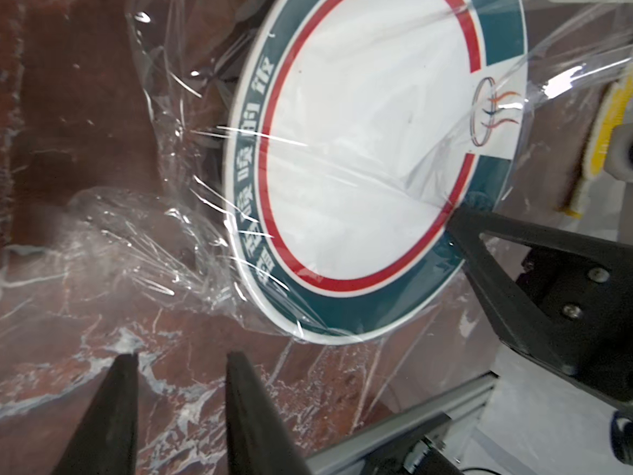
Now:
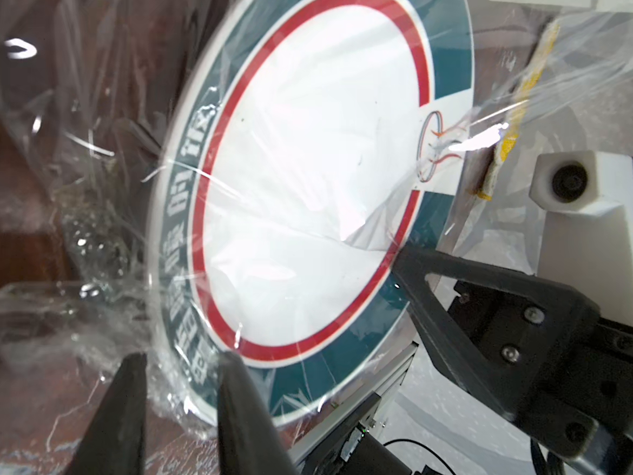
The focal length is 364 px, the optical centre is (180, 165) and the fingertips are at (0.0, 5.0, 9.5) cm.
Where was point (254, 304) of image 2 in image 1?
[313, 237]
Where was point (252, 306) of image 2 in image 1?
[311, 238]
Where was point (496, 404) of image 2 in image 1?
[554, 358]
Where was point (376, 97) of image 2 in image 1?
[425, 62]
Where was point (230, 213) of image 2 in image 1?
[290, 155]
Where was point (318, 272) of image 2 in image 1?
[372, 217]
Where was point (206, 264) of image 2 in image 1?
[270, 197]
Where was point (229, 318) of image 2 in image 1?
[291, 246]
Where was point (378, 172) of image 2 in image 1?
[428, 130]
